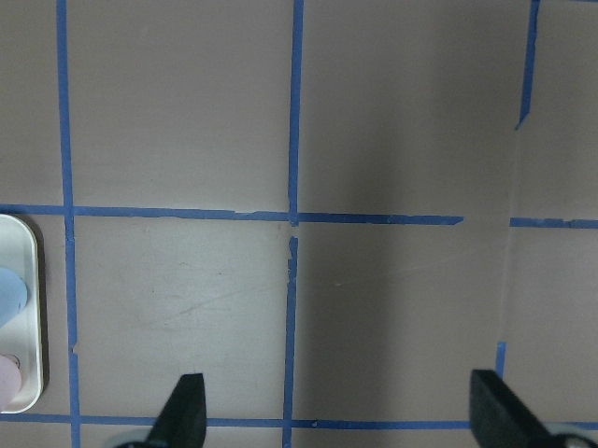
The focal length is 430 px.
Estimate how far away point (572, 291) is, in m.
0.487
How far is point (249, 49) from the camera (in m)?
0.447
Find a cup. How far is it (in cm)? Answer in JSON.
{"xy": [11, 382], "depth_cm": 46.1}
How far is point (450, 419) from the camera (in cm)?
50.3
